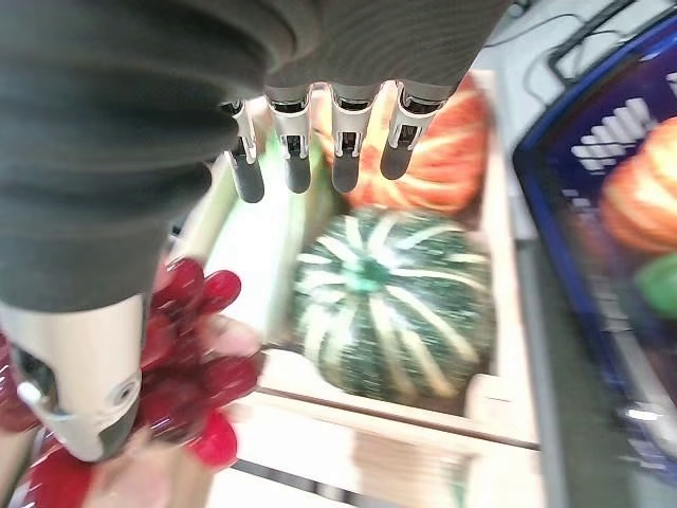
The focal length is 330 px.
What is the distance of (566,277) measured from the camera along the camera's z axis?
1.111 ft

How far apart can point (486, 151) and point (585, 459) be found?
0.304 meters

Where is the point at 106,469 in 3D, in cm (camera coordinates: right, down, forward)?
(-8.8, 8.3, 13.9)

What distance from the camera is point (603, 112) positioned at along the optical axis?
0.430m

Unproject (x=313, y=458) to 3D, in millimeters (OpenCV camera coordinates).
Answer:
(-8, 214, 379)

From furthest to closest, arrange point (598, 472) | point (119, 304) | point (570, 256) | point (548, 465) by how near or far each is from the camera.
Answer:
point (570, 256) → point (598, 472) → point (548, 465) → point (119, 304)

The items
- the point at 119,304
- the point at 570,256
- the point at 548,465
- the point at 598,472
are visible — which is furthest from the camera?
the point at 570,256

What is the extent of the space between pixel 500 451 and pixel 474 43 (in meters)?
0.258

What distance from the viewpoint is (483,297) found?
11.70 inches

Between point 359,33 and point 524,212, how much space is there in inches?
14.29

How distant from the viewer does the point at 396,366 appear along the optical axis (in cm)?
29.6

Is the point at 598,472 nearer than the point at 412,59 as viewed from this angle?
No

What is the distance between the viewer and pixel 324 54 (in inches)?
2.77

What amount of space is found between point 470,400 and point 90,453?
0.287 metres

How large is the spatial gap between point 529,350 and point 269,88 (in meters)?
0.276

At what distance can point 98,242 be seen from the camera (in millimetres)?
53

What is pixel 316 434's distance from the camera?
389 mm

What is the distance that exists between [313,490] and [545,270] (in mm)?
332

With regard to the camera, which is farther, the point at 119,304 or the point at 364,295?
the point at 364,295

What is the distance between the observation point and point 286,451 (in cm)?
39.2

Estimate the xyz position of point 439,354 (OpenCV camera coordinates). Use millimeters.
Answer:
(101, 73, 287)

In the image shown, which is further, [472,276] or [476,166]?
[476,166]

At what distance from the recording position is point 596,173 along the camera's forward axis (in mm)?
450
